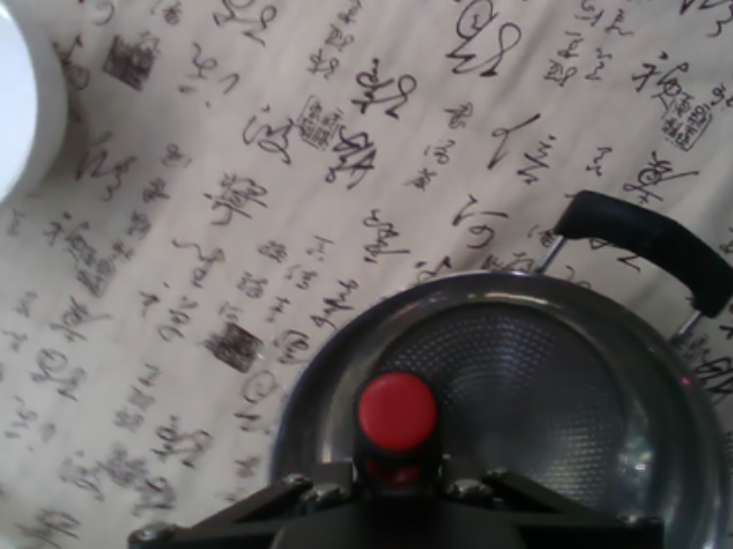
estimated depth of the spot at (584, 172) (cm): 49.3
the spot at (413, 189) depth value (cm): 51.6
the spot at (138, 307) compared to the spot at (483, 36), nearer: spot at (483, 36)
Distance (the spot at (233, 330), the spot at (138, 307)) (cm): 7.3
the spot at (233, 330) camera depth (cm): 55.5
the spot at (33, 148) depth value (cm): 46.8
